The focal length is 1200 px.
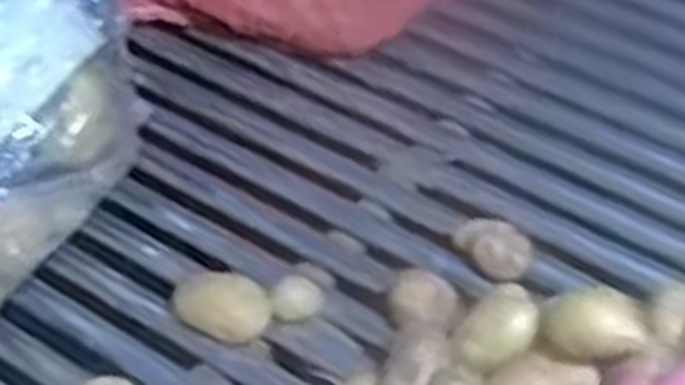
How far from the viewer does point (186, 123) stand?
80.5cm

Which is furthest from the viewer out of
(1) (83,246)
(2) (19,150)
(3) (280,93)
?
(3) (280,93)

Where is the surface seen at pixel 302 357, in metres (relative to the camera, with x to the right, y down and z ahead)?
(-0.022, 0.094, 0.703)

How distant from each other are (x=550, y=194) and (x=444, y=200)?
0.071 metres

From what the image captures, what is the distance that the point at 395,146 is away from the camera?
32.24 inches

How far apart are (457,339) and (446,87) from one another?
25.1 cm

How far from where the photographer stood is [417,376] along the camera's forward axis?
629 mm

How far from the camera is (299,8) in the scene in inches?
33.46

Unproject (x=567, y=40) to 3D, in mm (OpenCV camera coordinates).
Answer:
(169, -114, 883)

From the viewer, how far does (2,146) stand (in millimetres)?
688

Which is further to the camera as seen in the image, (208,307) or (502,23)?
(502,23)

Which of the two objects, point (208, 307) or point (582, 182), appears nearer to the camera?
point (208, 307)

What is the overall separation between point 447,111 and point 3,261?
0.312 metres

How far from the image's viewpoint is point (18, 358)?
28.12 inches

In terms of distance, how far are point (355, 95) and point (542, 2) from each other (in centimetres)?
17.4

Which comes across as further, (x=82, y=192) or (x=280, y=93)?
(x=280, y=93)

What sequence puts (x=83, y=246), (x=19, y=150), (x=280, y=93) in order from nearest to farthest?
(x=19, y=150)
(x=83, y=246)
(x=280, y=93)

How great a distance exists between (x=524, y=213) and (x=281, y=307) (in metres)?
0.177

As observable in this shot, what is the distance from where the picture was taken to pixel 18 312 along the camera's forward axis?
2.371 feet

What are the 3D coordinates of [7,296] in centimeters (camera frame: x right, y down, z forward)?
(-18.6, 5.7, 70.7)

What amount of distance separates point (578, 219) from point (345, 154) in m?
0.162

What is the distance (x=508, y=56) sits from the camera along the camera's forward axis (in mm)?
871

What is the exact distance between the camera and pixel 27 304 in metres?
0.727
